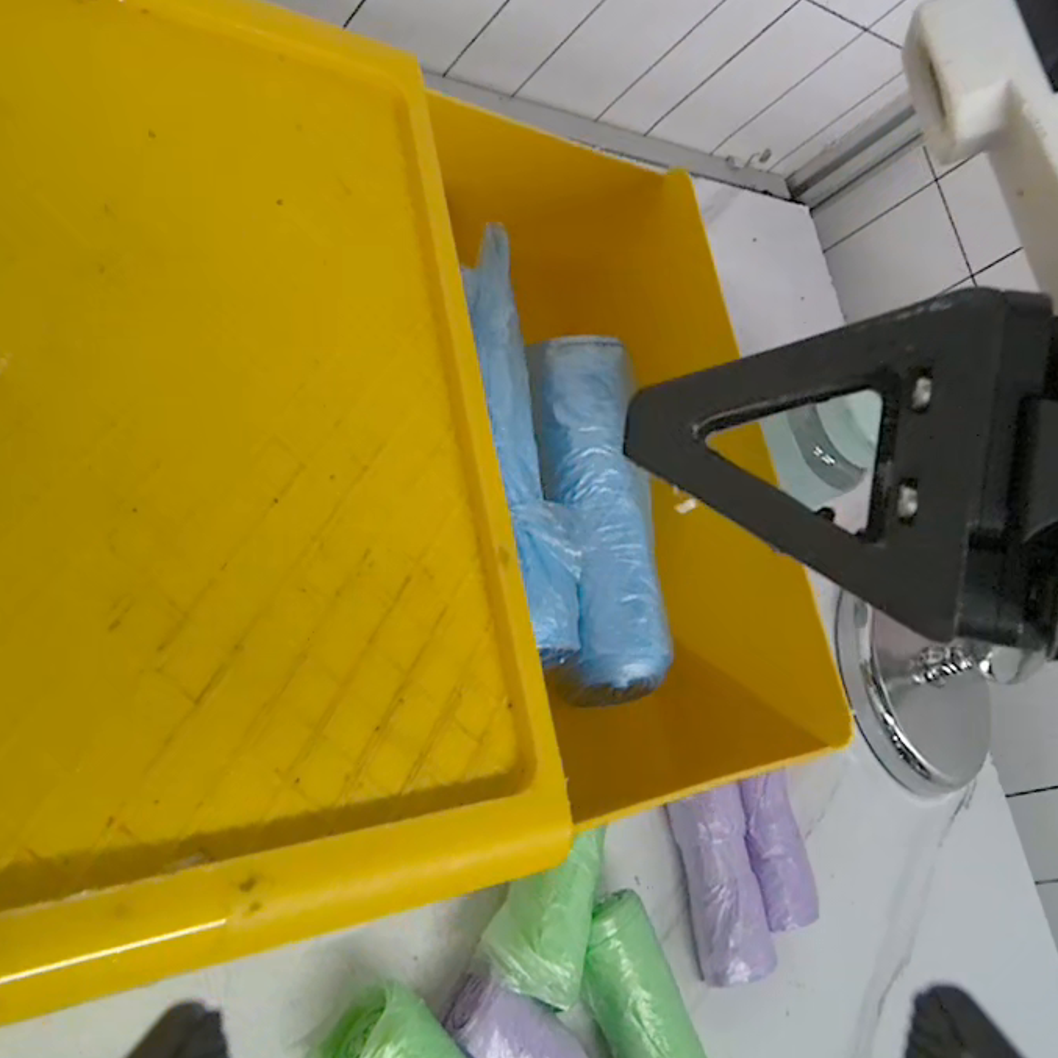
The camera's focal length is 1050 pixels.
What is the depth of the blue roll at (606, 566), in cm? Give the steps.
Real size ≈ 10.2 cm
Opposite edges: (581, 337), (622, 701)
Size in the image = √((622 − 581)² + (701 − 337)²) = 366 px
Distance from the camera = focal length × real size ÷ size in the image = 1050 × 10.2 ÷ 366 = 29.3 cm
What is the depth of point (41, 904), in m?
0.149
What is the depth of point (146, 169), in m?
0.209
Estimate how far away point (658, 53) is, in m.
0.714
